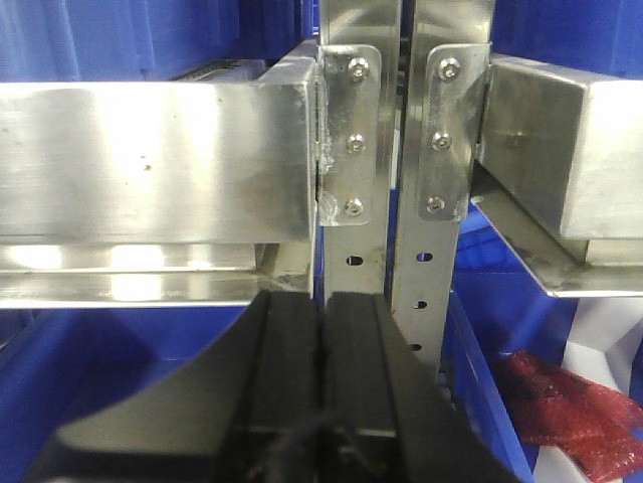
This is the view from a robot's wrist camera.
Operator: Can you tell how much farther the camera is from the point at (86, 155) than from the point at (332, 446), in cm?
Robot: Roughly 13.5cm.
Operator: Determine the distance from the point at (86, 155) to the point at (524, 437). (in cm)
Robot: Roughly 75.5cm.
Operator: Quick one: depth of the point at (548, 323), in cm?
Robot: Roughly 88.8cm.
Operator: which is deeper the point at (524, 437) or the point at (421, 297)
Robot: The point at (524, 437).
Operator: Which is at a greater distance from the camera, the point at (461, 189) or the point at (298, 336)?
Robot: The point at (461, 189).
